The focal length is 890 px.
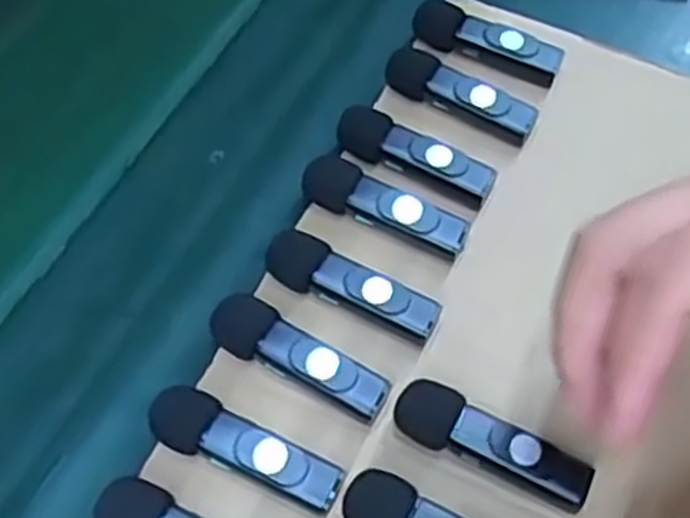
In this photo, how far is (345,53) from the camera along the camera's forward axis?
37.4 centimetres

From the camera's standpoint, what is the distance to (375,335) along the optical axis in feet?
1.03

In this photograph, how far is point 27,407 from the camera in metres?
0.31

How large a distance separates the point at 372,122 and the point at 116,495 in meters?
0.16

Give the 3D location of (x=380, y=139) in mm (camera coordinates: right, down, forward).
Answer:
(14, -46, 341)

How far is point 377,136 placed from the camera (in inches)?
13.45

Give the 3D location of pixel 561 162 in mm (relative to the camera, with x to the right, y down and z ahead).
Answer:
(86, -38, 347)

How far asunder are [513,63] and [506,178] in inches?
2.14

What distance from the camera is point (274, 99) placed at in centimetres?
36.5

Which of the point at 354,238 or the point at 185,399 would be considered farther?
the point at 354,238

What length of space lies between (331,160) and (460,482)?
0.406 feet

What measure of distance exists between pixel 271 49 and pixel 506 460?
8.08 inches

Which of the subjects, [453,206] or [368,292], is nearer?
[368,292]

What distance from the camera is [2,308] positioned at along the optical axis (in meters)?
0.34

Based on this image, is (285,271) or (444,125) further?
(444,125)

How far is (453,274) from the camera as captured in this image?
1.066ft

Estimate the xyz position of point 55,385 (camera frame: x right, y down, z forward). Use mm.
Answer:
(-100, 43, 313)

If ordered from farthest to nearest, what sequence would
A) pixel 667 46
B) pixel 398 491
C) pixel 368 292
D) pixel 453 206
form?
pixel 667 46 → pixel 453 206 → pixel 368 292 → pixel 398 491

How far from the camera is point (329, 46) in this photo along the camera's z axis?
14.89 inches

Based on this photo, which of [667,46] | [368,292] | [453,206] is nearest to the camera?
[368,292]

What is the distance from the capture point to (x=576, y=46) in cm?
37.5

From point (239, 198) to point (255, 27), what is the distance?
100 mm

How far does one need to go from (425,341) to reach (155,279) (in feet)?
0.33
